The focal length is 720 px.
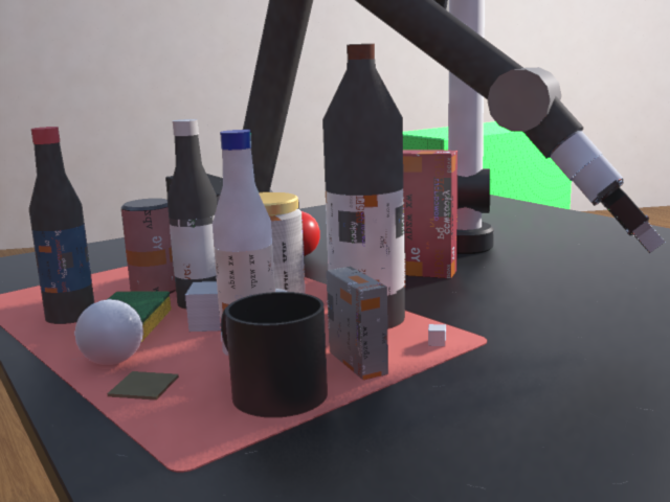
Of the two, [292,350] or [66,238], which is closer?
[292,350]

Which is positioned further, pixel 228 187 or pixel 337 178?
pixel 337 178

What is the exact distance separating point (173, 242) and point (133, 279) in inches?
4.06

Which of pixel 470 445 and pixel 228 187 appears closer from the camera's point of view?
pixel 470 445

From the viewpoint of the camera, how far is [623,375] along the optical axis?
0.683 meters

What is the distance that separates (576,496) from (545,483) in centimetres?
2.3

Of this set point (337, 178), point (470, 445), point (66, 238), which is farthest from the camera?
point (66, 238)

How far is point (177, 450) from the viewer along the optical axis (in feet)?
1.899

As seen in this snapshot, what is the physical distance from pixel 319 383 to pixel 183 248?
1.051 ft

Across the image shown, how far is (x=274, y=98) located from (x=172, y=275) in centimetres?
26.9

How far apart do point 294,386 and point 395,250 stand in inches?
9.29

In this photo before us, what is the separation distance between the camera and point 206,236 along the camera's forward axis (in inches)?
34.81

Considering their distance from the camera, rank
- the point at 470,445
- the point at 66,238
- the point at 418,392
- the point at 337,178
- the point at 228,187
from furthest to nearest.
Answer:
1. the point at 66,238
2. the point at 337,178
3. the point at 228,187
4. the point at 418,392
5. the point at 470,445

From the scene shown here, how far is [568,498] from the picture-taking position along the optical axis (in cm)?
50.1

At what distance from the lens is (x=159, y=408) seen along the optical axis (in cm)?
65.0

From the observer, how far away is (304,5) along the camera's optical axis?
88.3 cm

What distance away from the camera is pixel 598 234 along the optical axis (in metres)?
1.194

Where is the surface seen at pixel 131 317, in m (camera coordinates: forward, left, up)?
(0.732, 0.206, -0.067)

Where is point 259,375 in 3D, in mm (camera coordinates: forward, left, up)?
(616, 65, -107)

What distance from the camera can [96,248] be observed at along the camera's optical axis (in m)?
1.226

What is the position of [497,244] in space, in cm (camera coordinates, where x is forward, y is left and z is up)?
(115.9, -26.1, 1.1)

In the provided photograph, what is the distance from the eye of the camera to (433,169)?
961 millimetres

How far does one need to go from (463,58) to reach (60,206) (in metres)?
0.494
